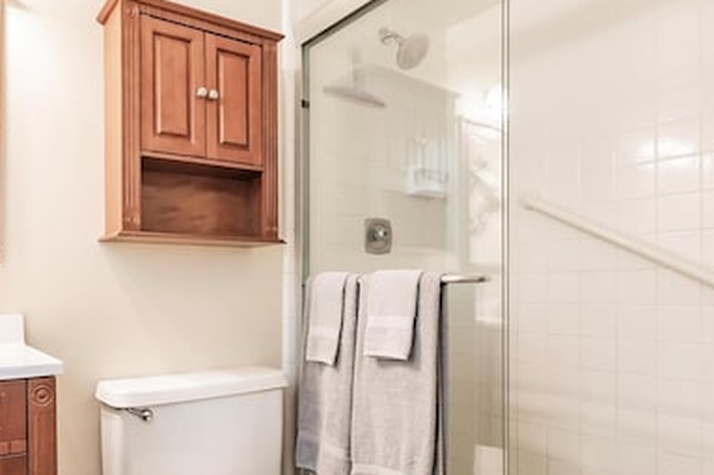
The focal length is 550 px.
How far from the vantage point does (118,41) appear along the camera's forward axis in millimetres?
1468

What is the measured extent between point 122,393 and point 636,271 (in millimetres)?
1717

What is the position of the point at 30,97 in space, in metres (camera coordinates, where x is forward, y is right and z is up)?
(1.41, -0.89, 0.38)

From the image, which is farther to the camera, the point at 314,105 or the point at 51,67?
the point at 314,105

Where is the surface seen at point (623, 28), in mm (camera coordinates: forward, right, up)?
(2163, 886, 700)

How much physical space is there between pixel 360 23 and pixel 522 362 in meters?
1.38

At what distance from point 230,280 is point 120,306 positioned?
0.38 meters

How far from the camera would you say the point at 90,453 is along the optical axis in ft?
4.62

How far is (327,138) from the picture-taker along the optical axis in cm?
194

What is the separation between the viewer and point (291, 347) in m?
1.90

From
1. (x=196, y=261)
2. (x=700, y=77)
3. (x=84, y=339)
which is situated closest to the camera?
(x=84, y=339)

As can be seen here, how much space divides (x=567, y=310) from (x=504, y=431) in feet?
2.61

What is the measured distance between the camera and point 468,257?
1.55 meters

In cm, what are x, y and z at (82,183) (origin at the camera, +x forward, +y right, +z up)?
(148, -78, 16)

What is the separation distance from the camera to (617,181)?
6.99ft

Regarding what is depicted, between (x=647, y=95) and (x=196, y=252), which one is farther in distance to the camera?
(x=647, y=95)

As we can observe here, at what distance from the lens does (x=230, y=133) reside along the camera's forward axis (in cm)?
166

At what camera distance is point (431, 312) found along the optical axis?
1.43 m

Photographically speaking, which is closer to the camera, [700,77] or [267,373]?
[267,373]

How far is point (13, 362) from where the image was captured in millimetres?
972

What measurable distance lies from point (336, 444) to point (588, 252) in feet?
3.85

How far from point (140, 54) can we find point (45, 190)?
0.46m

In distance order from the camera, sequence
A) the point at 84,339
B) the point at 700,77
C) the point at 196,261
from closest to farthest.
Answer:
1. the point at 84,339
2. the point at 196,261
3. the point at 700,77
